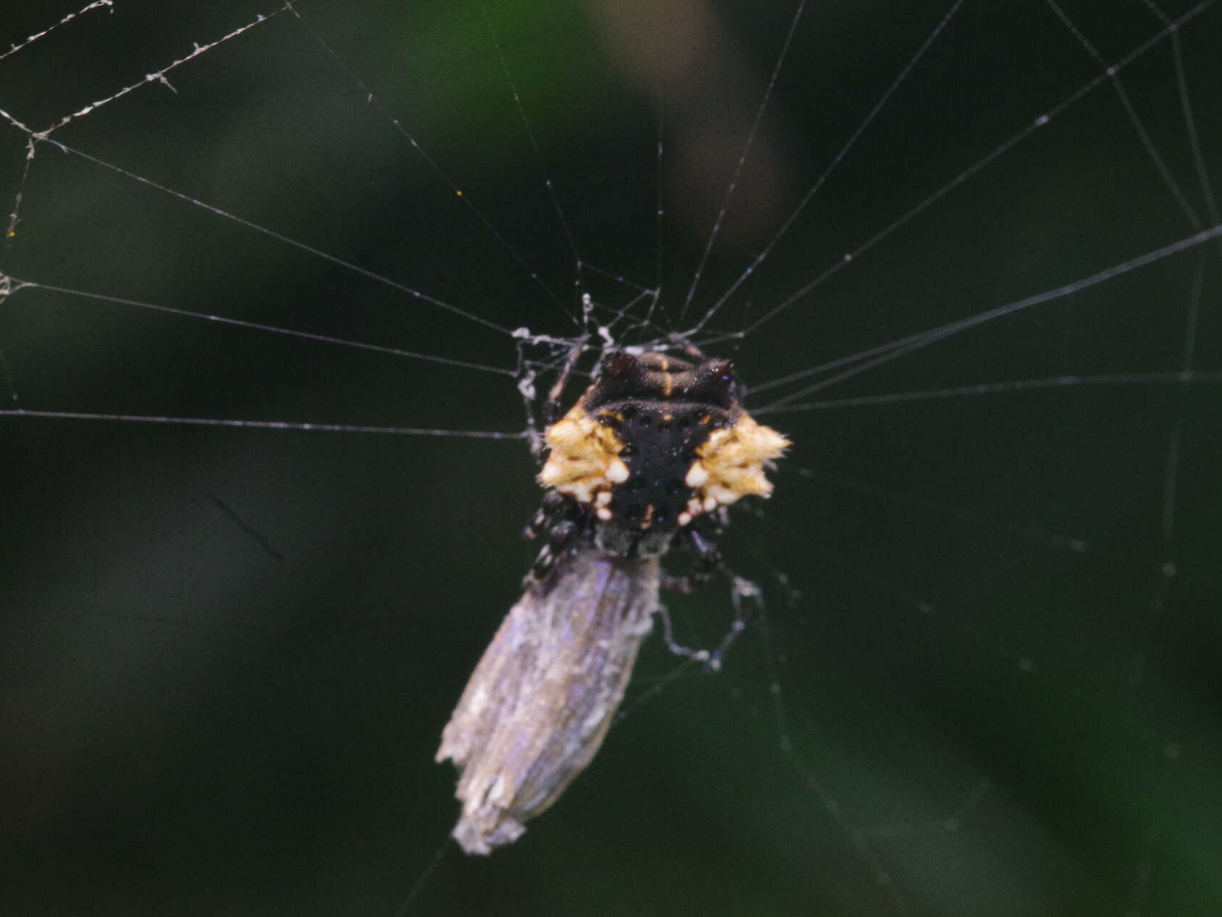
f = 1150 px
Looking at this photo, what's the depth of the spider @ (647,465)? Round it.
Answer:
4 centimeters from the camera.
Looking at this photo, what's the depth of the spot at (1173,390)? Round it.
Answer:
6 centimeters from the camera.
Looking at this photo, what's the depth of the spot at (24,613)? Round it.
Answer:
5 centimeters from the camera.
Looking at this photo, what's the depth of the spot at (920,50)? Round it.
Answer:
5 centimeters from the camera.
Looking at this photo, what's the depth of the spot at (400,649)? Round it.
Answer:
6 centimeters from the camera.
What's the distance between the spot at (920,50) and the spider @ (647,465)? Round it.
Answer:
My estimate is 2 centimeters.
